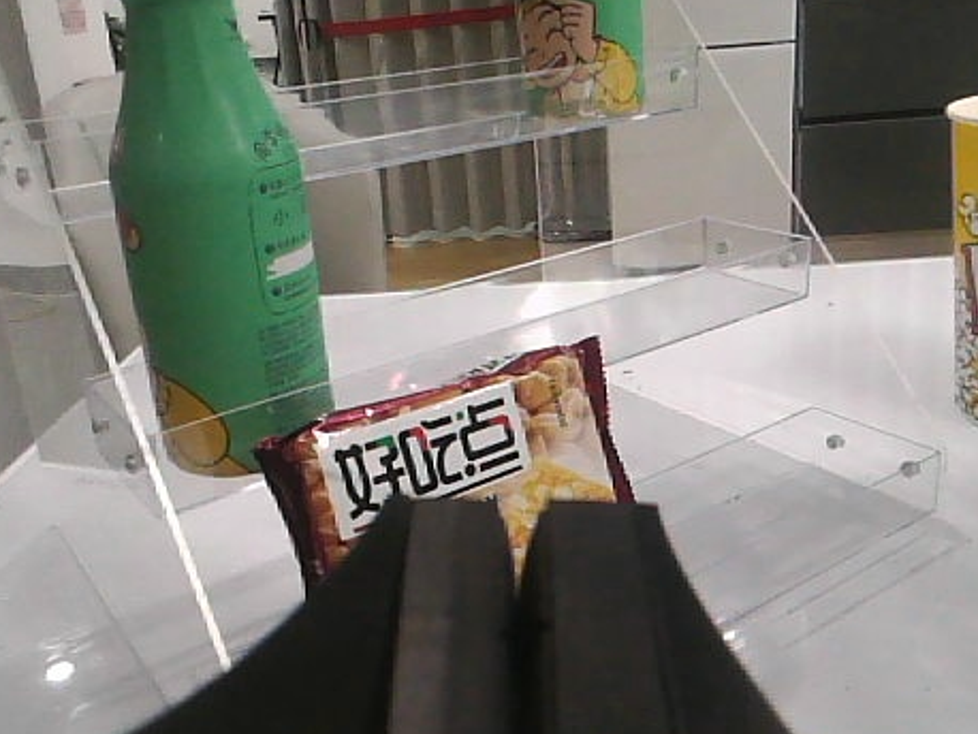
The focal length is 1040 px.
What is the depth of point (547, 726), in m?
0.075
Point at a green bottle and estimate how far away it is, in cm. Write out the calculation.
Pixel: (206, 169)
Opposite edges: (112, 186), (297, 157)
Apparent size = sqrt((297 - 112)**2 + (186 - 157)**2) = 187 px
Real size ~ 6.4 cm
Depth = focal length * real size / apparent size = 1040 * 6.4 / 187 = 35.6 cm
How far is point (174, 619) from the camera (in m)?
0.481
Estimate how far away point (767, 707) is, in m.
0.080
